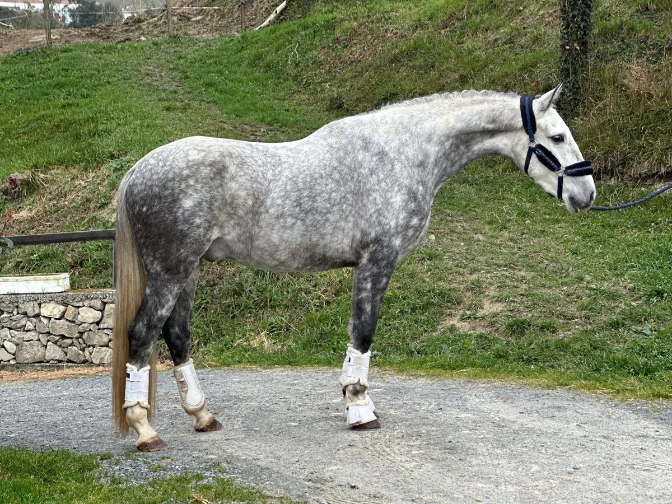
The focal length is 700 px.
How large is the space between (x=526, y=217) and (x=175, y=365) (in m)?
7.19

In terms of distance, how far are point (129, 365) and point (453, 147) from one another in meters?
2.71

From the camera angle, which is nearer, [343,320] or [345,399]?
[345,399]

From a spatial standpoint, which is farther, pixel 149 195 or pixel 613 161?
pixel 613 161

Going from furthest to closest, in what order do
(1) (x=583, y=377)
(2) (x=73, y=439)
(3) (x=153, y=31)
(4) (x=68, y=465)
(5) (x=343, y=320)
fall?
(3) (x=153, y=31) → (5) (x=343, y=320) → (1) (x=583, y=377) → (2) (x=73, y=439) → (4) (x=68, y=465)

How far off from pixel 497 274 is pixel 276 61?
13.7 m

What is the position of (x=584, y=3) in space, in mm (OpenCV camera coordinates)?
(4109, -4109, 11523)

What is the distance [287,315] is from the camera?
360 inches

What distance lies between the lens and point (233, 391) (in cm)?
651

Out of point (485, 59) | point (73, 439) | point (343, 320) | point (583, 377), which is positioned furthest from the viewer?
point (485, 59)

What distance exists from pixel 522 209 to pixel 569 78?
2.63 metres

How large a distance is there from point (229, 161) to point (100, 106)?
44.9ft

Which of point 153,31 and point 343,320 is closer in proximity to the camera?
point 343,320

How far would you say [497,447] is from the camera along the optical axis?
4562mm

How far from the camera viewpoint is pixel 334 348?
8227mm

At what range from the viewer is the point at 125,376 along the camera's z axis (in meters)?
4.54

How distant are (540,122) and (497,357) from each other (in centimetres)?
318

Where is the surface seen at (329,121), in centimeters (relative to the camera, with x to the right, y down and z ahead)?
(-16, -295, 1575)

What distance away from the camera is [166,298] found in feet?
14.6

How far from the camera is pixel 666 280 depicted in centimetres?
812

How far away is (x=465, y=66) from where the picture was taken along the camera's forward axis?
14.8 m

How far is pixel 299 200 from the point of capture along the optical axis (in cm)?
468

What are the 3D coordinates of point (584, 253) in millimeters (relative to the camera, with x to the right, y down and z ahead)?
(3293, 26, 9234)
